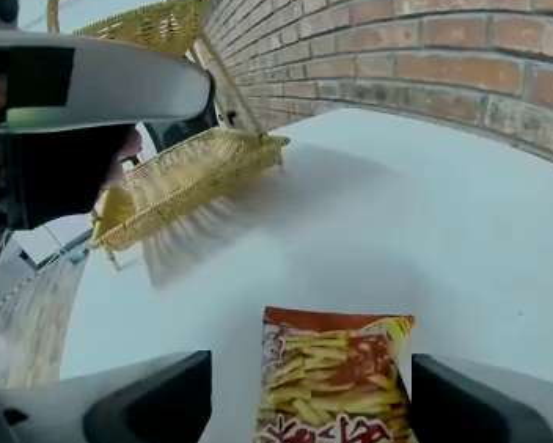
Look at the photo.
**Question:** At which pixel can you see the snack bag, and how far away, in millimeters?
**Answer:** column 330, row 415, 68 millimetres

